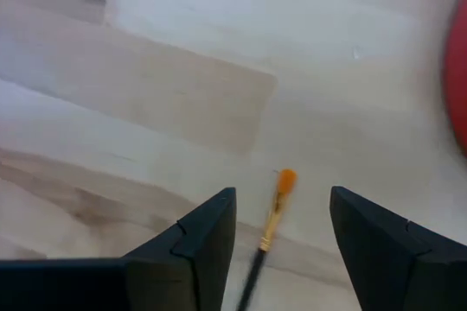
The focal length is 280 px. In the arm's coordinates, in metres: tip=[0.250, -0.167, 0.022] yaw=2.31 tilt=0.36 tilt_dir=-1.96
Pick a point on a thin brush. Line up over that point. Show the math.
Thin brush: at (269, 226)
Spot straight below the gripper: (293, 188)
Error right in the picture ≈ -0.013 m
Error up in the picture ≈ -0.020 m
Picture right, in the arm's axes = (cos(yaw), sin(yaw)) = (cos(2.31), sin(2.31)) = (-0.674, 0.739)
Picture up, in the arm's axes = (-sin(yaw), cos(yaw)) = (-0.739, -0.674)
Move = error right × picture right + error up × picture up = -0.013 × (-0.674, 0.739) + (-0.020) × (-0.739, -0.674) = (0.024, 0.004) m
Goal = tip + move = (0.250, -0.167) + (0.024, 0.004) = (0.274, -0.163) m
Distance to move = √(0.024² + 0.004²) = 0.024 m
Already lined up (within 0.02 m)? 0.024 ≥ 0.02, so no
